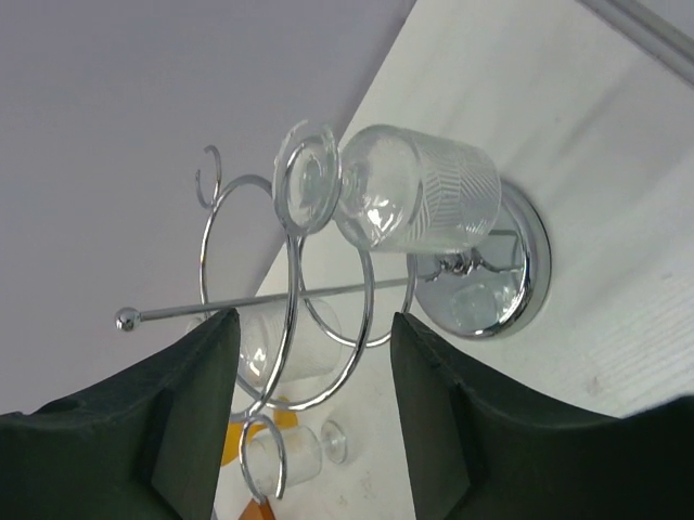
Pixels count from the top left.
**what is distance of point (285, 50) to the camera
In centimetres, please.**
47.2 cm

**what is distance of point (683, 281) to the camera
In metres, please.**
0.311 m

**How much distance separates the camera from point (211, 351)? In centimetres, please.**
10.7 cm

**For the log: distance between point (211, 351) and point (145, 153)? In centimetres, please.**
44.8 cm

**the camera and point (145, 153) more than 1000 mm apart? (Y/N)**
N

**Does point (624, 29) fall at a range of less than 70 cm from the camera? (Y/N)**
Y

